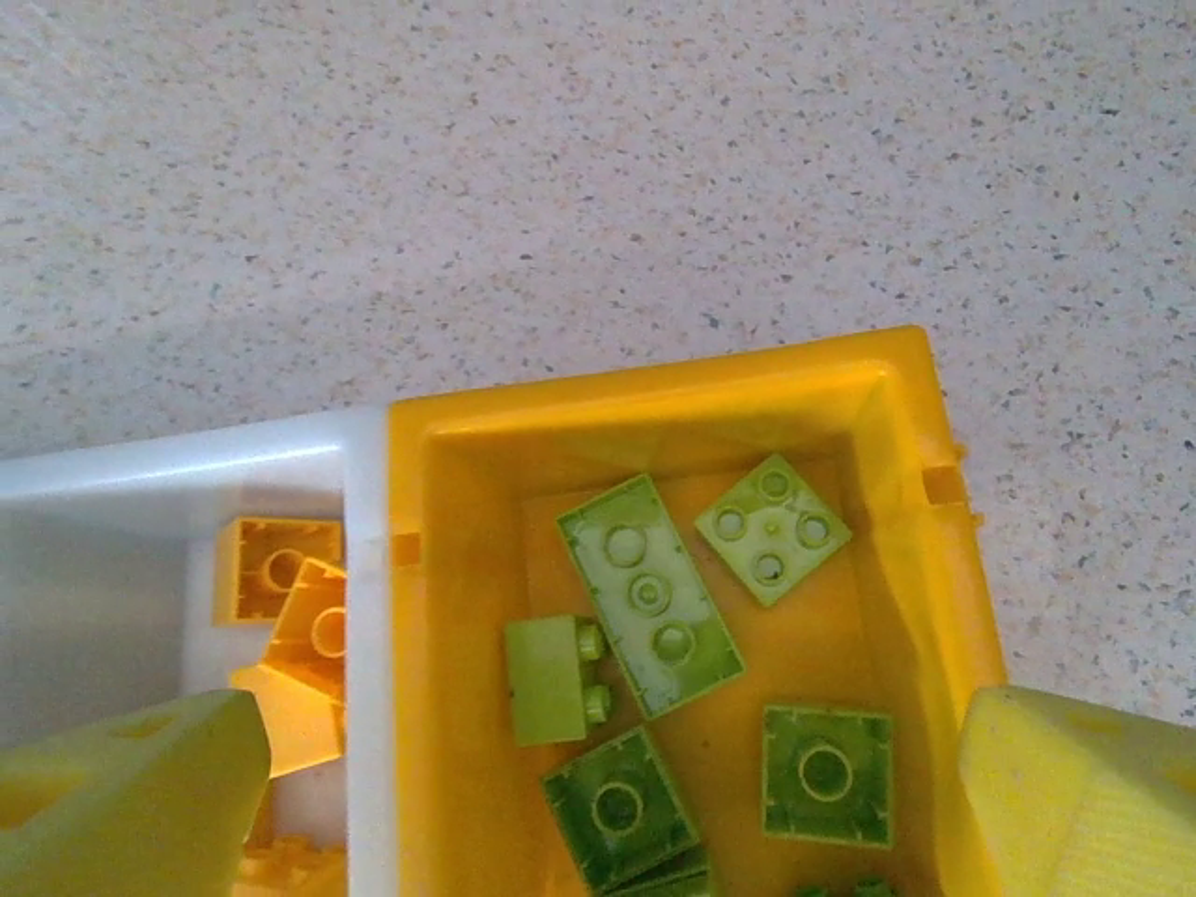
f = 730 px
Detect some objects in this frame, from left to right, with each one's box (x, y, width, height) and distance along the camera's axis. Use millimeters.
1. white plastic bin: [0, 409, 396, 486]; 221 mm
2. orange toy brick: [213, 518, 131, 108]; 222 mm
3. orange toy brick: [230, 663, 116, 116]; 199 mm
4. orange toy brick: [262, 559, 84, 142]; 196 mm
5. yellow plastic bin: [389, 327, 616, 570]; 167 mm
6. green toy brick: [505, 615, 106, 131]; 189 mm
7. green toy brick: [542, 727, 157, 166]; 190 mm
8. green toy brick: [559, 475, 185, 244]; 204 mm
9. green toy brick: [695, 456, 155, 151]; 204 mm
10. green toy brick: [762, 706, 131, 142]; 186 mm

